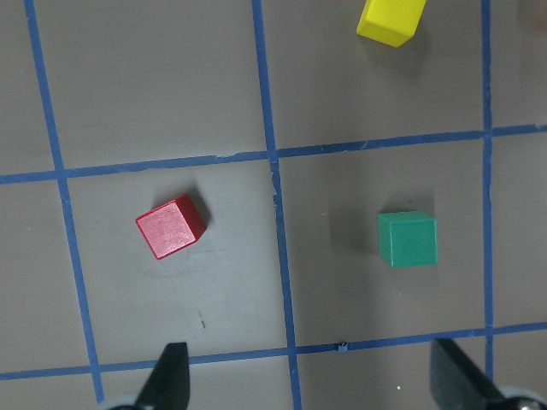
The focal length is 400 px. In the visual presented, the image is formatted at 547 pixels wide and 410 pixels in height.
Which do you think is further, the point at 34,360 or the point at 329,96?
the point at 34,360

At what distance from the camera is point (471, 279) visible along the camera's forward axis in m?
0.460

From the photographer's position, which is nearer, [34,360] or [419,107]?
[419,107]

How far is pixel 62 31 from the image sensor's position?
0.406 metres

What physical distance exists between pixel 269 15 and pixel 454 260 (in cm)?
33.8

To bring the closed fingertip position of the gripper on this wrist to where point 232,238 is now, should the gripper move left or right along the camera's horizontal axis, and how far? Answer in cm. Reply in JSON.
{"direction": "left", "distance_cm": 6.3}

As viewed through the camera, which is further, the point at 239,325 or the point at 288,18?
the point at 239,325

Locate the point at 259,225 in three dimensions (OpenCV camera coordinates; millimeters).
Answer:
(-20, 23, 447)

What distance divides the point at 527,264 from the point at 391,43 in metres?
0.297

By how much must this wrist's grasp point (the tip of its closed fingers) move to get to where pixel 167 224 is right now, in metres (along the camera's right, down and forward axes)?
(-0.122, -0.038, 0.237)

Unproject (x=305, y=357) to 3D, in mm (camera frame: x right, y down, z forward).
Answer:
(34, 185, 477)

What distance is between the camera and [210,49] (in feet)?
1.349

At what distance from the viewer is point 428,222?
1.307ft

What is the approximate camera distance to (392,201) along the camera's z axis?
0.443 m

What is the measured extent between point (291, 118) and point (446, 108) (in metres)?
0.167

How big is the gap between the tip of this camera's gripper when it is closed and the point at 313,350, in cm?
33.8

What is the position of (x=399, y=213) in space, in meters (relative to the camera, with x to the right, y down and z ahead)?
(0.135, 0.010, 0.437)

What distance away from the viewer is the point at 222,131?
0.427 metres

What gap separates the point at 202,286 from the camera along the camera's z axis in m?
0.460

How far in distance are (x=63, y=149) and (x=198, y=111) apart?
15.3 centimetres

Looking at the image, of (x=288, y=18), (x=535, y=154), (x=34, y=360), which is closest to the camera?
(x=288, y=18)

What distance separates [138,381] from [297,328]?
0.205 metres

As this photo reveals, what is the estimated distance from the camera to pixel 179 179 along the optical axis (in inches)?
17.20

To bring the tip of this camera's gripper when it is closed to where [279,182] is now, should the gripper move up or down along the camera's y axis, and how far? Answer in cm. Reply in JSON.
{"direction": "up", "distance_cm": 8.3}

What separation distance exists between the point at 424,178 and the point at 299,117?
154 mm

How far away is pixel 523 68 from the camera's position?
41.7cm

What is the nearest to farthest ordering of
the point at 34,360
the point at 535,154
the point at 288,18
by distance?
the point at 288,18 → the point at 535,154 → the point at 34,360
